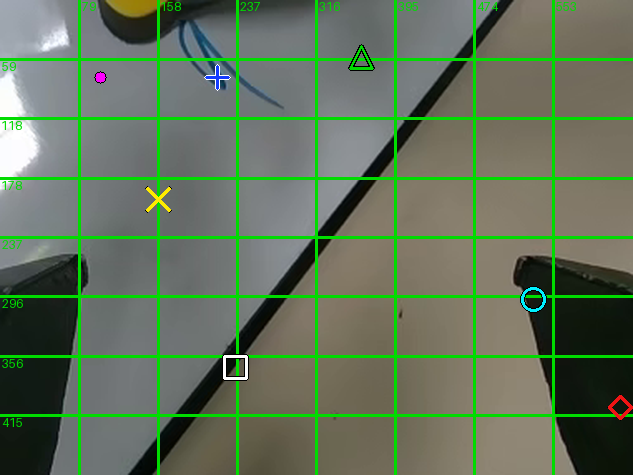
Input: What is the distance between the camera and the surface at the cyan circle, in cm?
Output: 10.5 centimetres
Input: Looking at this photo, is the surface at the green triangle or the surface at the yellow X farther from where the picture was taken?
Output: The surface at the green triangle
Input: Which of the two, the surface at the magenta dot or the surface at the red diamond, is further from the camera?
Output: The surface at the magenta dot
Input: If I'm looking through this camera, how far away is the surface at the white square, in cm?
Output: 16.6 centimetres
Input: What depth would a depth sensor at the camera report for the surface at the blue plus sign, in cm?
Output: 17.7 centimetres
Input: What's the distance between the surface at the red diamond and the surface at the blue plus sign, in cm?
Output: 13.1 centimetres
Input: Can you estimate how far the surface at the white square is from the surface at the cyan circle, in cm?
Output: 8.5 centimetres
